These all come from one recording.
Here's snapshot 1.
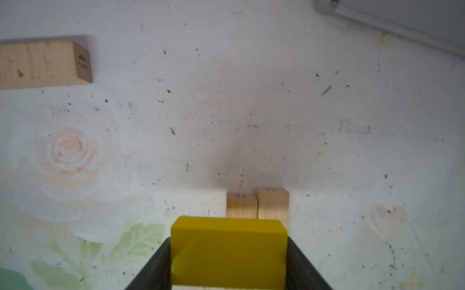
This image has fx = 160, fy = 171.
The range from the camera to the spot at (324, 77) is 5.4 inches.
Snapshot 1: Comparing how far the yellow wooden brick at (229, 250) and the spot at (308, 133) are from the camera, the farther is the spot at (308, 133).
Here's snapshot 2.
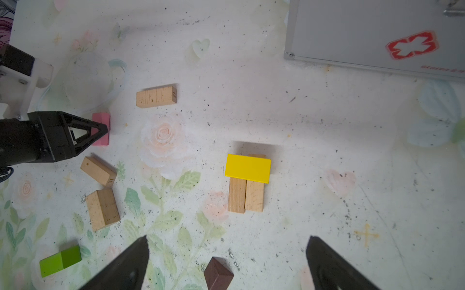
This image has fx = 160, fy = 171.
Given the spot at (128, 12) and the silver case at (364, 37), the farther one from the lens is the spot at (128, 12).
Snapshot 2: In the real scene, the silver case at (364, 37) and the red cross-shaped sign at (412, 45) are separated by 1.7 inches, point to point.
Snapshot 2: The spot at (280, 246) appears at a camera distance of 8.9 inches.
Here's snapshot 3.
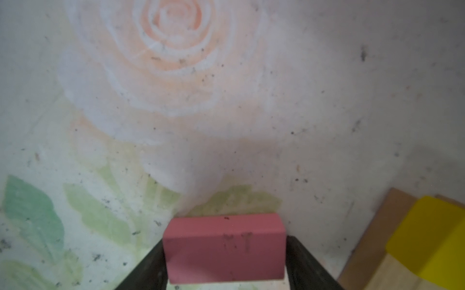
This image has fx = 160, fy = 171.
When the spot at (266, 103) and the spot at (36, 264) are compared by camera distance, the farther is the spot at (36, 264).
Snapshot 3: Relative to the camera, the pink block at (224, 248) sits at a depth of 3.2 inches.
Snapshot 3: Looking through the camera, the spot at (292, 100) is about 3.1 inches away.
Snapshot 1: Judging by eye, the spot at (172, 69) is 5.2 inches from the camera.
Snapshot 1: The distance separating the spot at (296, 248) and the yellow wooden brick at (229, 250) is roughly 1.3 inches.
